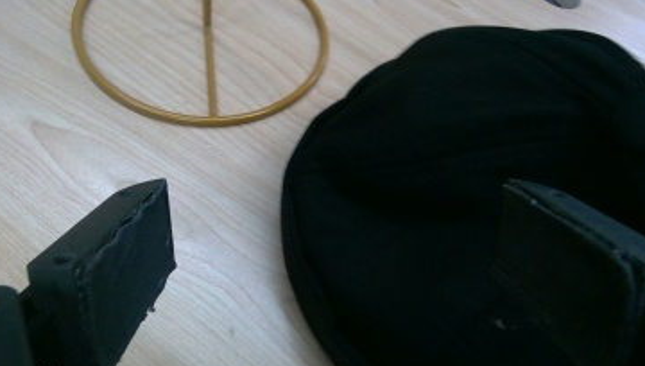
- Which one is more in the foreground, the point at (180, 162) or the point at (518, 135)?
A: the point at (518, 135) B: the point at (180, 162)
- A: the point at (518, 135)
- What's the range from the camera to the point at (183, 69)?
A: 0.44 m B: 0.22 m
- B: 0.22 m
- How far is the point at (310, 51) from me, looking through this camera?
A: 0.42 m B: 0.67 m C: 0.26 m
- C: 0.26 m
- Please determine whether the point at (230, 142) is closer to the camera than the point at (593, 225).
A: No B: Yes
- A: No
